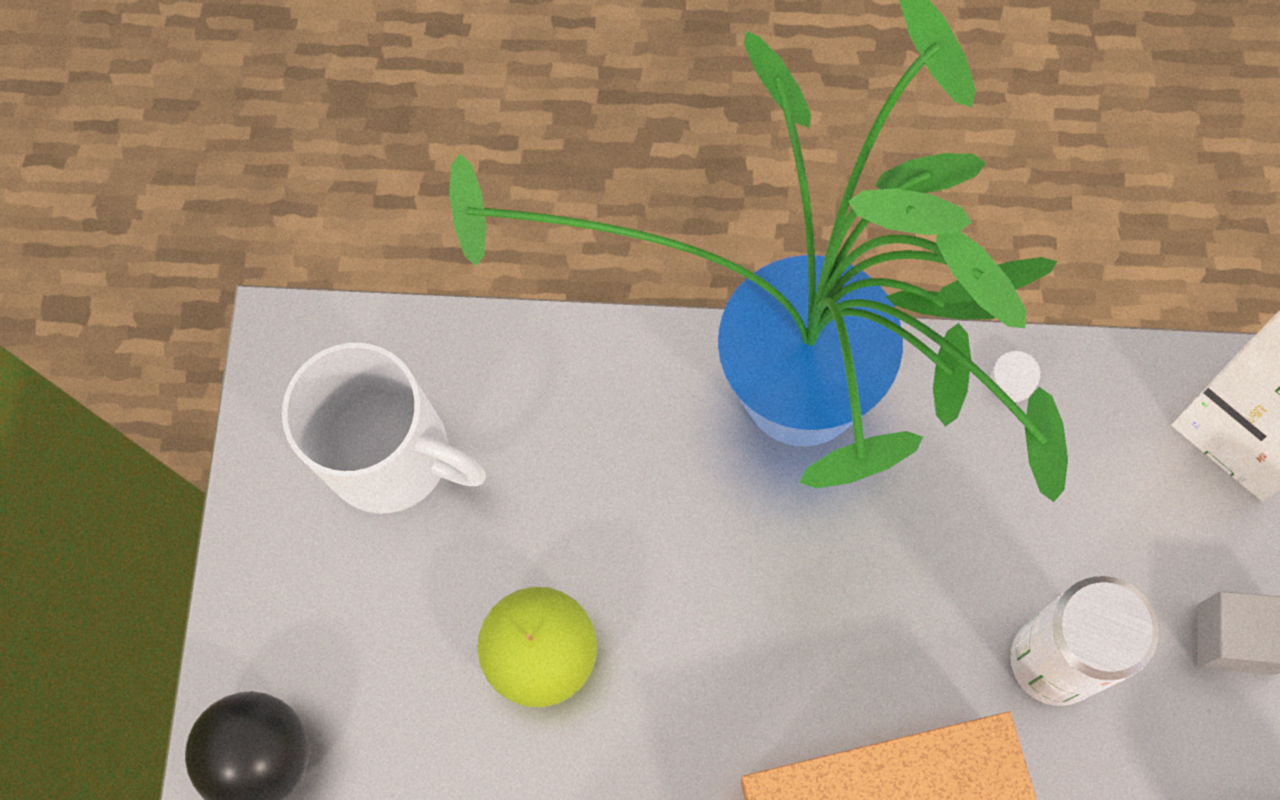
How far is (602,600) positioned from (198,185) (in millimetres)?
1291

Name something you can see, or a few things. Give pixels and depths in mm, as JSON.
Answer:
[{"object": "can", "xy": [1085, 641], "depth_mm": 800}, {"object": "block", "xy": [1239, 633], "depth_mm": 883}]

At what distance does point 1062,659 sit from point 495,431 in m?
0.371

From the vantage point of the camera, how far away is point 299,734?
35.38 inches

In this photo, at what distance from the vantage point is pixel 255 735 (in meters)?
0.878

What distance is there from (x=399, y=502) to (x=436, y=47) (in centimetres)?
125.5

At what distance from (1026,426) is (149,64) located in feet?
5.619

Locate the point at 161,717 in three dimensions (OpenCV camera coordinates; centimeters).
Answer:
(-48.6, 32.3, 161.6)

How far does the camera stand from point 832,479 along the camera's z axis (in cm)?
65.8

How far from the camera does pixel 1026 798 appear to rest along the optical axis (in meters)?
0.832

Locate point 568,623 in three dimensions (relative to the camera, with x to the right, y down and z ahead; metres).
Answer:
(-0.040, 0.126, 0.894)

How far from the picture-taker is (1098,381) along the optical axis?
97.7 centimetres

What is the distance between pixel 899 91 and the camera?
2.114ft

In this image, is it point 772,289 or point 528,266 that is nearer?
point 772,289

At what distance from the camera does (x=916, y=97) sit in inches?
80.13

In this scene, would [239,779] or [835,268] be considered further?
[239,779]

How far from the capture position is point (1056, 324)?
98.9cm

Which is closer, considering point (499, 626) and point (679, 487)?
point (499, 626)
